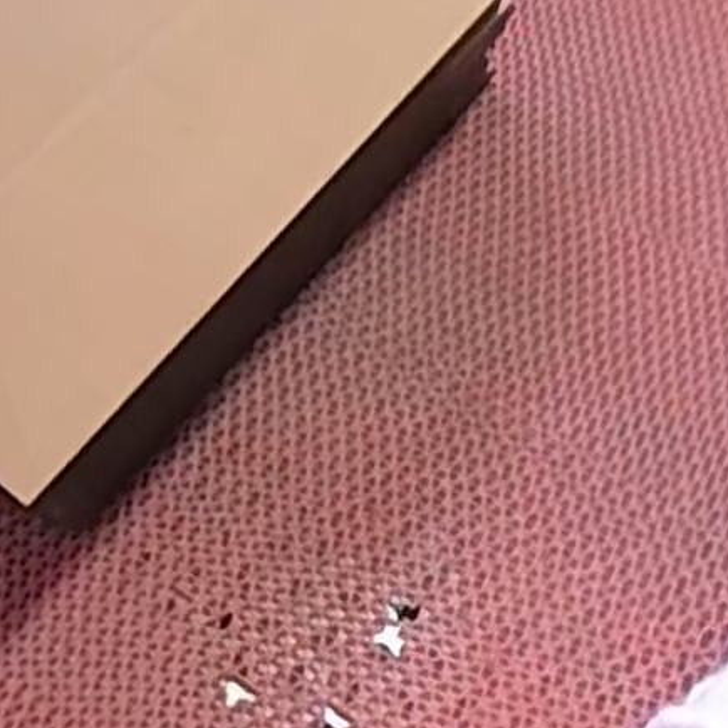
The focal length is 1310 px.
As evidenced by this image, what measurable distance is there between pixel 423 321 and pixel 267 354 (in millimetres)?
60

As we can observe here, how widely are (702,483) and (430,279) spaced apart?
0.117m

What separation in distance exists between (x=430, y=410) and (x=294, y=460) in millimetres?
53

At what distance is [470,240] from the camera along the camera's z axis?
0.503 meters

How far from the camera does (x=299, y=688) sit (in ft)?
1.406

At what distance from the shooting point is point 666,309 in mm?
504

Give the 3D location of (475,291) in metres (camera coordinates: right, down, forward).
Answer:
(0.041, -0.028, 0.496)

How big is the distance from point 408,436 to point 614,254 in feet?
0.369

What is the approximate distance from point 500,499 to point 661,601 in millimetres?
60

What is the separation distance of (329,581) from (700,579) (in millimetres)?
122

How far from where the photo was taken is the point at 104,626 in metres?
0.428

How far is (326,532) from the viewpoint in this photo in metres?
0.452

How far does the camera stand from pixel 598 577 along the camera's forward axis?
45.4 cm

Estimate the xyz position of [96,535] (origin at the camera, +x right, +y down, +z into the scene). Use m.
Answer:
(-0.090, 0.058, 0.436)

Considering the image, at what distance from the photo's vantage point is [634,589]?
454mm

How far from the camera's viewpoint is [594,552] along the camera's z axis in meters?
0.459

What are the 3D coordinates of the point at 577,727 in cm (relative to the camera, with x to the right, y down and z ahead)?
(6.5, 11.2, 43.2)

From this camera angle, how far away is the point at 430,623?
0.442 meters
